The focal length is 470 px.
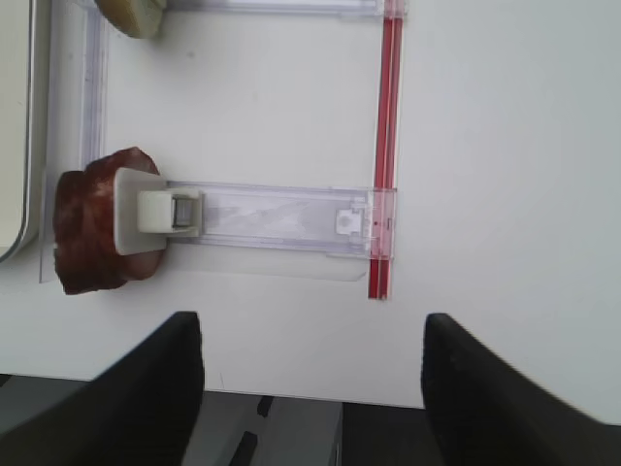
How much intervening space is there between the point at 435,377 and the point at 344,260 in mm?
152

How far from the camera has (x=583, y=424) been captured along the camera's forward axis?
72mm

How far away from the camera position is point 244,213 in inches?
10.31

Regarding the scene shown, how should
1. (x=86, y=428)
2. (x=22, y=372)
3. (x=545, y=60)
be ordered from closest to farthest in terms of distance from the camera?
(x=86, y=428), (x=545, y=60), (x=22, y=372)

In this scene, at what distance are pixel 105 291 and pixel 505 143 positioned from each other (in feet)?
0.77

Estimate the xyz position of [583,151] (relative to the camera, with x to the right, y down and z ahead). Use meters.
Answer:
(0.142, -0.035, 0.250)

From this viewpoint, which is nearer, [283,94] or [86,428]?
[86,428]

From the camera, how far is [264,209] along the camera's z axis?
261 millimetres

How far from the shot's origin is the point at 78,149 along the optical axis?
0.878 feet

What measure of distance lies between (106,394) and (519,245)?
226 mm

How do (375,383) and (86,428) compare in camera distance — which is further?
(375,383)

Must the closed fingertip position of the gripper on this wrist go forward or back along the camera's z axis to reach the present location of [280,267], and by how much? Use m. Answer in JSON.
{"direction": "forward", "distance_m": 0.142}

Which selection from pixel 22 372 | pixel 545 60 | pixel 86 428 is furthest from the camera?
pixel 22 372

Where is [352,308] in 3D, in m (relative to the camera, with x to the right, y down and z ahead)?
(0.022, 0.049, 0.259)

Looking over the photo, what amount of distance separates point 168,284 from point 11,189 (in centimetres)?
10.4

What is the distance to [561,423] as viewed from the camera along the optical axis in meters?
0.07

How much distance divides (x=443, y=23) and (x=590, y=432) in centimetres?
22.9

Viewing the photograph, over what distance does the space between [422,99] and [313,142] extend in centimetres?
6.2

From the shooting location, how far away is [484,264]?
10.04 inches

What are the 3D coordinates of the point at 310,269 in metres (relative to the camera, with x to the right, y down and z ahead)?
(-0.002, 0.028, 0.261)

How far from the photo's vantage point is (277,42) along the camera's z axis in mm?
259

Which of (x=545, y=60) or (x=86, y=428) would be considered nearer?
(x=86, y=428)

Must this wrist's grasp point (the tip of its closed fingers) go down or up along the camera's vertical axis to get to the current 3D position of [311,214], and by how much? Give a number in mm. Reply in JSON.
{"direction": "up", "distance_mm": 35}

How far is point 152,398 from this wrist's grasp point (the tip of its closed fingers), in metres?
0.04

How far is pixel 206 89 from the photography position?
0.26 meters

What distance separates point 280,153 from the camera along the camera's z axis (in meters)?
0.26

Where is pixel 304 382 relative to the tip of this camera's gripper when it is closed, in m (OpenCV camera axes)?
(-0.005, 0.057, 0.142)
